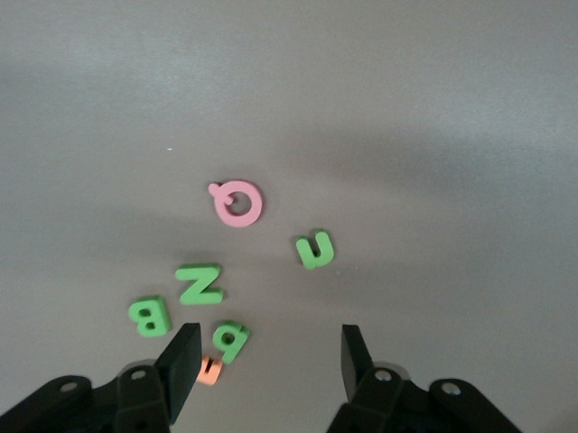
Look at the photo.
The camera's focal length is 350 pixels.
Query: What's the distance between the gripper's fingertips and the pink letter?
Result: 4.5 inches
